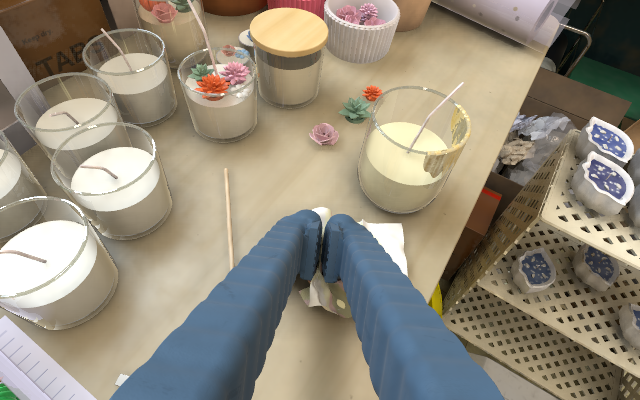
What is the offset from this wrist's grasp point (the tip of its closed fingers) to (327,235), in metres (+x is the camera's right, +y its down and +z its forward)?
(0.004, -0.008, -0.016)

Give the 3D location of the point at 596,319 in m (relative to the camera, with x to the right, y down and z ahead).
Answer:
(0.552, 0.239, 0.780)

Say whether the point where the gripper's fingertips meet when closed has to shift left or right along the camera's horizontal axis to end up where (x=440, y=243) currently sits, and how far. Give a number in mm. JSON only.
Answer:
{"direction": "right", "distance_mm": 103}

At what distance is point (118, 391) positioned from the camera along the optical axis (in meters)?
0.080

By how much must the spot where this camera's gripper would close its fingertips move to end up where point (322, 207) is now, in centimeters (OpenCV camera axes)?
(0.1, -2.8, 2.5)

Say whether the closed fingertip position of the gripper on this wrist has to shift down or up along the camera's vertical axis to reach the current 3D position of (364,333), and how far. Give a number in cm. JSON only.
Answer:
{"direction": "down", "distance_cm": 2.3}

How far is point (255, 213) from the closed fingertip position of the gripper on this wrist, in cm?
7.3

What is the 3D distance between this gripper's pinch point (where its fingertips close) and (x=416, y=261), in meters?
0.084

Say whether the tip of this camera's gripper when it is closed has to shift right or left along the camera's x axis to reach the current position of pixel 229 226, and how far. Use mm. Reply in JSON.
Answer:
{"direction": "left", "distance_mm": 77}

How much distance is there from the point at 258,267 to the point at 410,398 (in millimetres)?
91

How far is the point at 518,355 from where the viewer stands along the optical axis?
96.5 cm

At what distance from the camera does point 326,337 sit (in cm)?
28.3

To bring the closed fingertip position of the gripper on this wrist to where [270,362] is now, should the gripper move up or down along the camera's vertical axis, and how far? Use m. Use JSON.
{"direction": "down", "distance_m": 0.078}

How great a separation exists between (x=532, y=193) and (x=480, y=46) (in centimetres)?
35.7

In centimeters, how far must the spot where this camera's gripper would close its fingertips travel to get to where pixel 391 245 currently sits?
6.4

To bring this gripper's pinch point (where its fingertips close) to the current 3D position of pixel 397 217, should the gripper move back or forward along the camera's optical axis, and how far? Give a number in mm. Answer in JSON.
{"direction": "forward", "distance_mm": 49}

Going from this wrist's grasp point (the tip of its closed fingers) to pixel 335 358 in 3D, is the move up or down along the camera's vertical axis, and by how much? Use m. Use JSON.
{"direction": "down", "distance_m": 0.078}

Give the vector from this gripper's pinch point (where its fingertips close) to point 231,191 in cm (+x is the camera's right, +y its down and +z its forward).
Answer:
(-8.1, -4.2, 5.1)

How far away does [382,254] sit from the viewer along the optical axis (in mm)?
223

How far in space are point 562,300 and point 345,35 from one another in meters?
0.704
